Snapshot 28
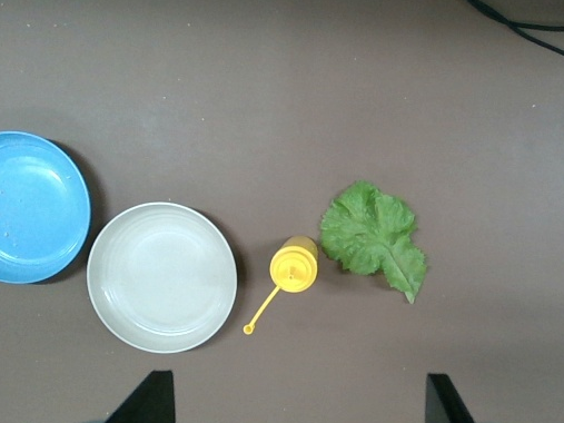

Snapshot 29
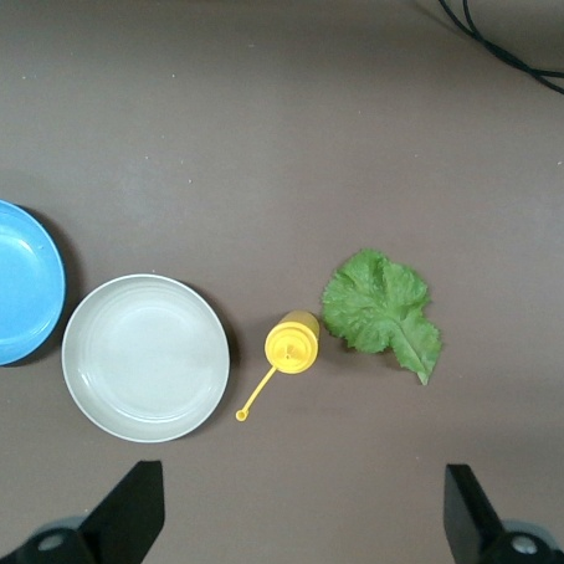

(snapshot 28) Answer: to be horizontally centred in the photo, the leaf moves left.
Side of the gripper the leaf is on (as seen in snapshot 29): right
